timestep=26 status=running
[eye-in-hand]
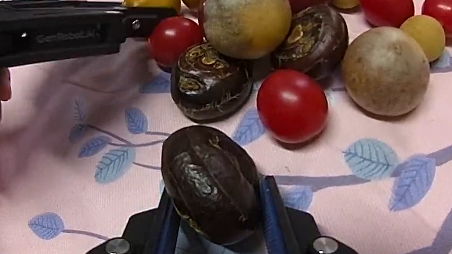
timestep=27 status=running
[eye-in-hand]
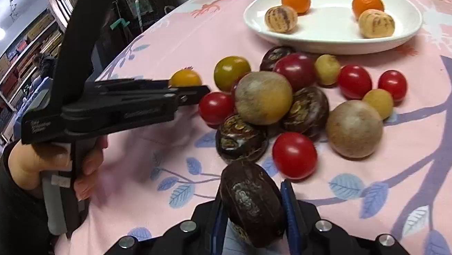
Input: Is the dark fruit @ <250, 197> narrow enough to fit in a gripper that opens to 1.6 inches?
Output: yep
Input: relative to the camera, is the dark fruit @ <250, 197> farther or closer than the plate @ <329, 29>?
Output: closer
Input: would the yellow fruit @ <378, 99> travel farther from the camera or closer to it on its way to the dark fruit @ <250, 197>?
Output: closer
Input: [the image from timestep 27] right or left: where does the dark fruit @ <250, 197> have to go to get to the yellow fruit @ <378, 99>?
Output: right
